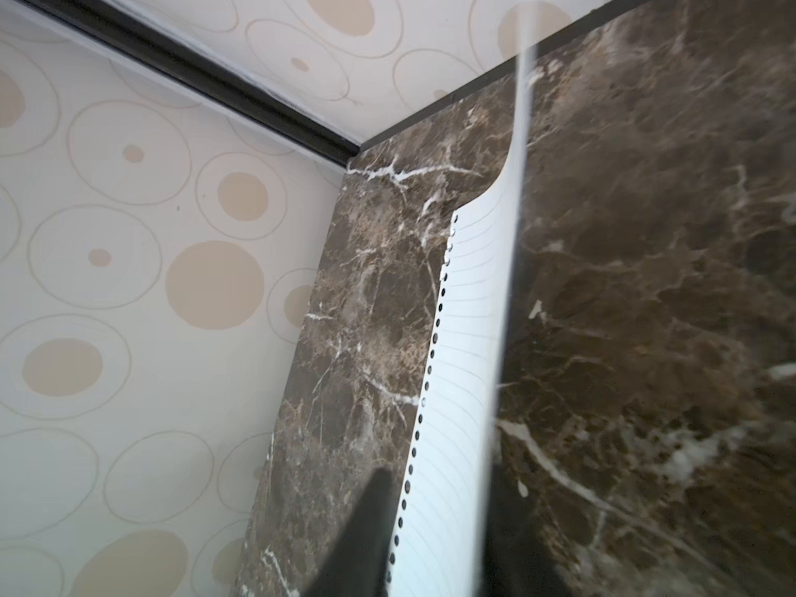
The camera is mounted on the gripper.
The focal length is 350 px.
### What's the approach distance from the fingertips to the lined notebook, in mm?
About 86 mm.

### I'm aiming for the lined notebook: left or right from here?
Right.

